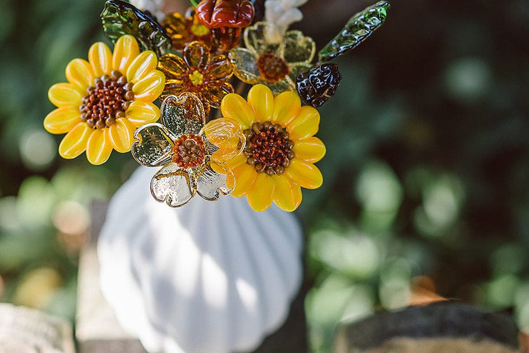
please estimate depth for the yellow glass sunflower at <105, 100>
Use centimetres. 24.8 centimeters
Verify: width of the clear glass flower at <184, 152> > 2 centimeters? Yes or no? yes
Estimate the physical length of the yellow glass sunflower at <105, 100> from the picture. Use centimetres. 4.6 centimeters
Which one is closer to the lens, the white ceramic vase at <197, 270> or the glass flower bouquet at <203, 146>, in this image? the glass flower bouquet
